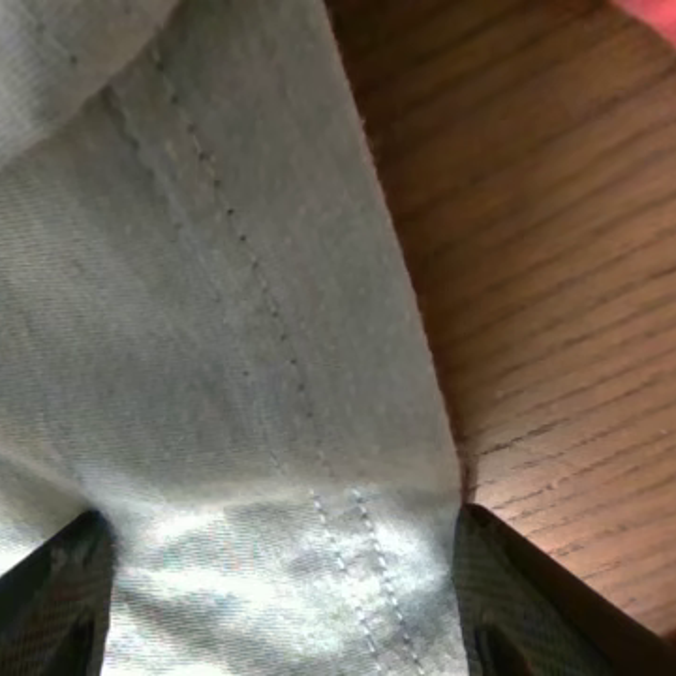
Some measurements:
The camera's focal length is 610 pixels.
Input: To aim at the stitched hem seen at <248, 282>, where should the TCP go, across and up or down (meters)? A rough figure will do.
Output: 0.00 meters to the left; 0.05 meters up
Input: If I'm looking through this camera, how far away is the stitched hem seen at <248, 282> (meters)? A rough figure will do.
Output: About 0.08 meters
